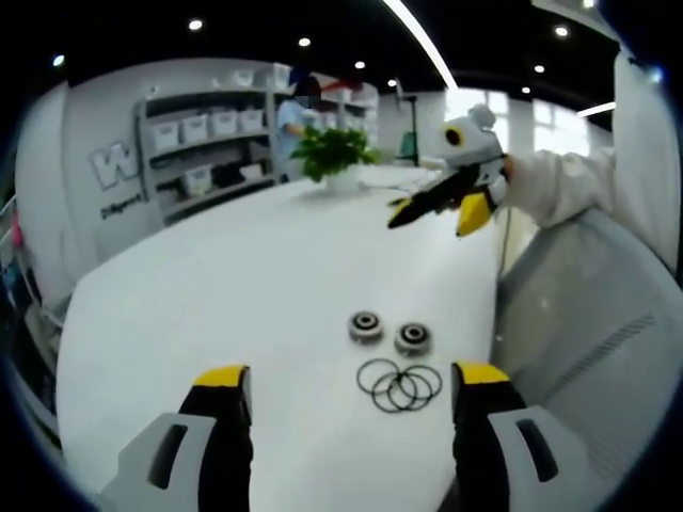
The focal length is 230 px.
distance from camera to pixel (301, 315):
0.300 m
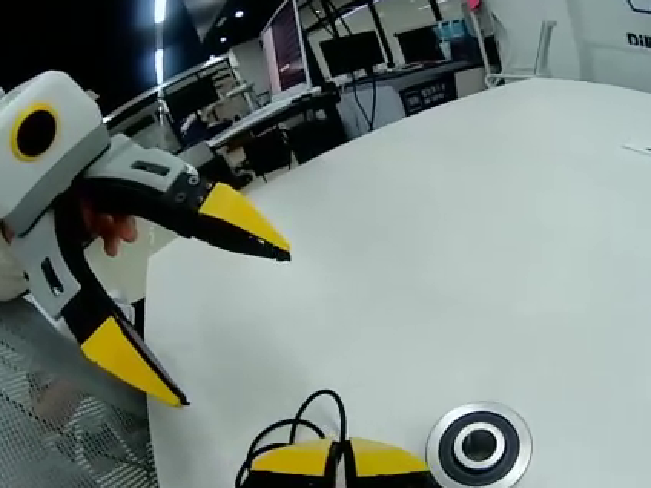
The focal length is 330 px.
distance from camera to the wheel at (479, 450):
0.091 m
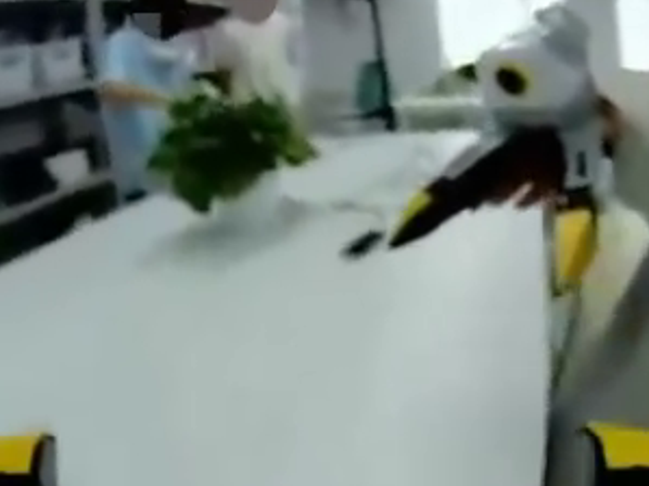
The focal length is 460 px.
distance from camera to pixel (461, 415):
0.417 m
